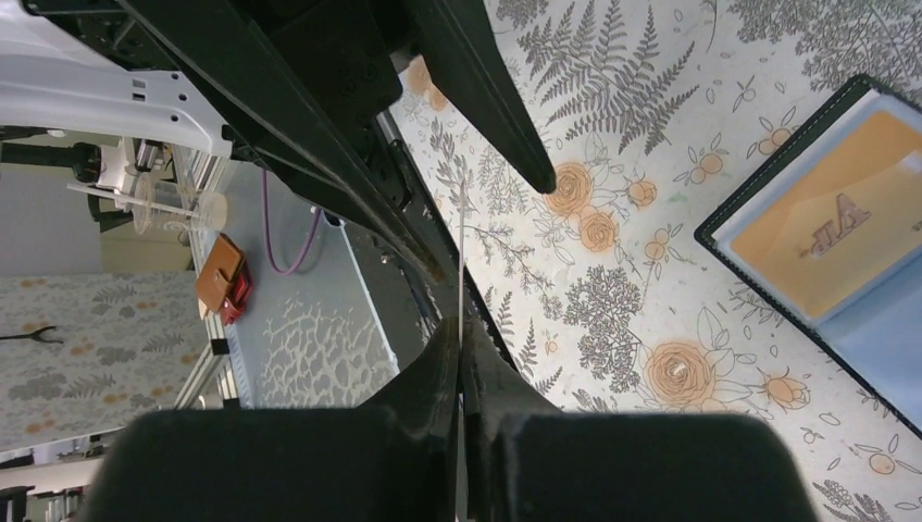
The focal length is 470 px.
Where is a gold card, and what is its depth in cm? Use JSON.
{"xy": [836, 231], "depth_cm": 22.1}
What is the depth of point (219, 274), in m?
0.728
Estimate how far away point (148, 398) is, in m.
1.916
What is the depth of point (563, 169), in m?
0.349
